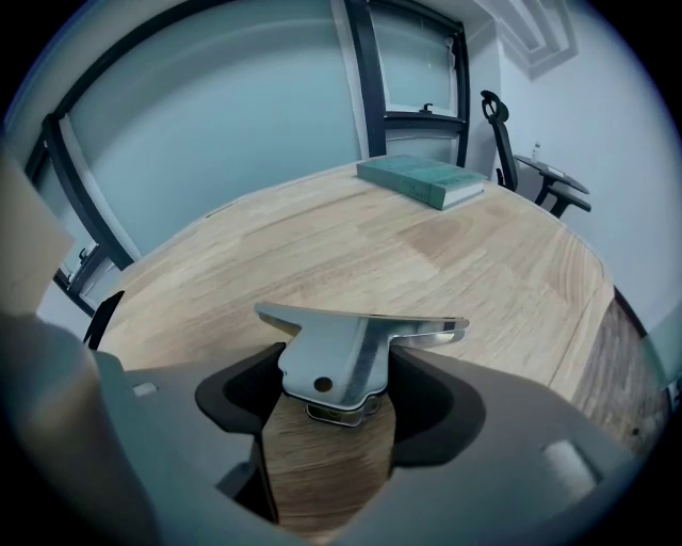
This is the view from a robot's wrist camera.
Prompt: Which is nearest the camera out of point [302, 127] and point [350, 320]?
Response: point [350, 320]

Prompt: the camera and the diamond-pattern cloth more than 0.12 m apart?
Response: can't see any diamond-pattern cloth

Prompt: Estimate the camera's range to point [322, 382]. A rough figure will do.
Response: approximately 0.07 m

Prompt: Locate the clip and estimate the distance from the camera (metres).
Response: [351, 344], 0.08 m

